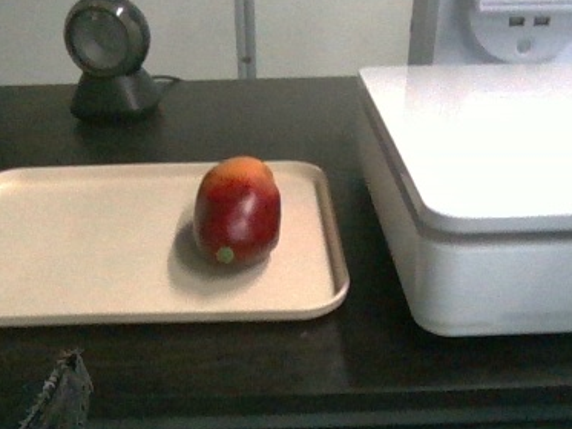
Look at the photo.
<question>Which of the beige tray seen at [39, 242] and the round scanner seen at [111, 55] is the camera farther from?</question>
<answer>The round scanner.</answer>
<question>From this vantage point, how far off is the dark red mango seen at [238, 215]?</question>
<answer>400 mm.</answer>
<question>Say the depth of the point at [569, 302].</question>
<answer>328 mm.</answer>
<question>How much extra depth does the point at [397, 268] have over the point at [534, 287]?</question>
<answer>59 mm.</answer>
